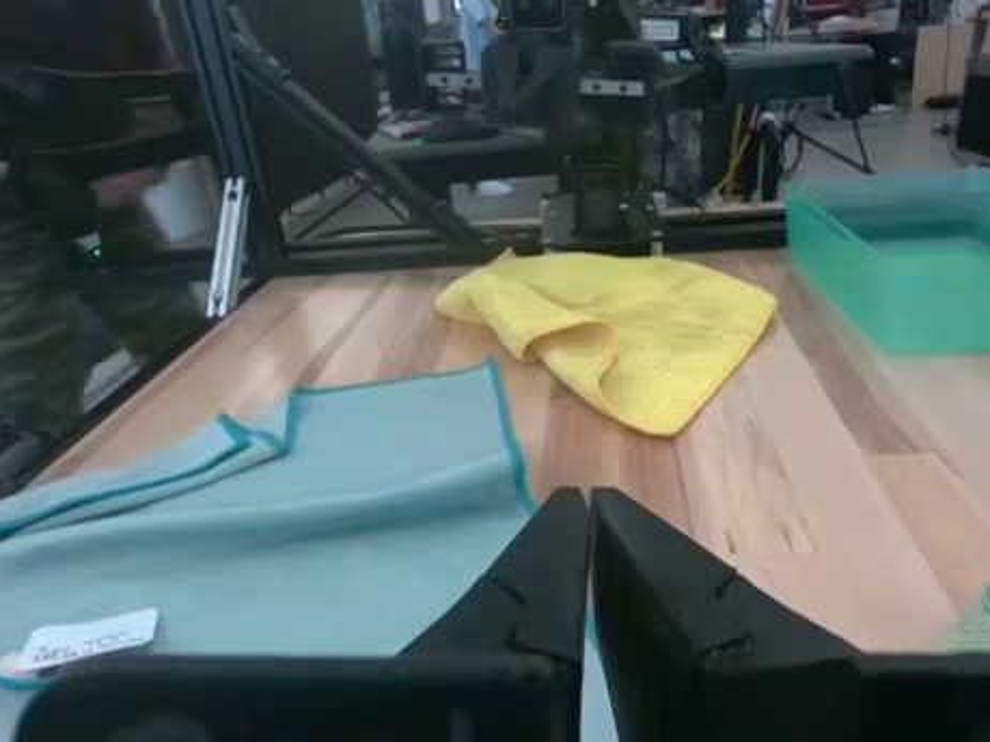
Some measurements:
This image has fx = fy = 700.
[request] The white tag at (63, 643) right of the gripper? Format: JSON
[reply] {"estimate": false}
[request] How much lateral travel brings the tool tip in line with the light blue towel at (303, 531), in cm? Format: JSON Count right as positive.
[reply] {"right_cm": -12.2}
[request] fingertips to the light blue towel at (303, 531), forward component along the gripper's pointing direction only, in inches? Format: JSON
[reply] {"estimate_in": 8.6}
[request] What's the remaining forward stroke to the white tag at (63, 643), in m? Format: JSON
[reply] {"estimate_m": 0.150}
